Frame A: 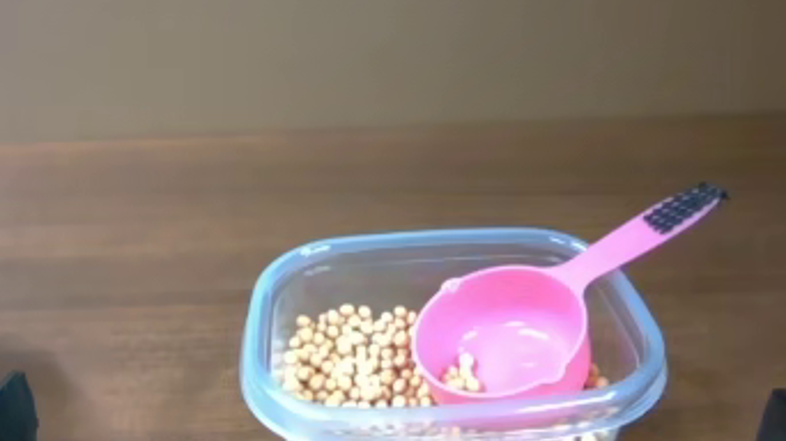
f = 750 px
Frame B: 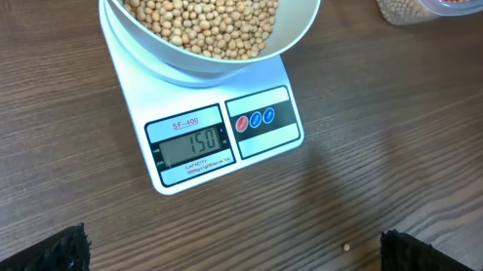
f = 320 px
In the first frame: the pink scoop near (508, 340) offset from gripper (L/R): right by 49 mm
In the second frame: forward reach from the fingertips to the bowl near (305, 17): 180 mm
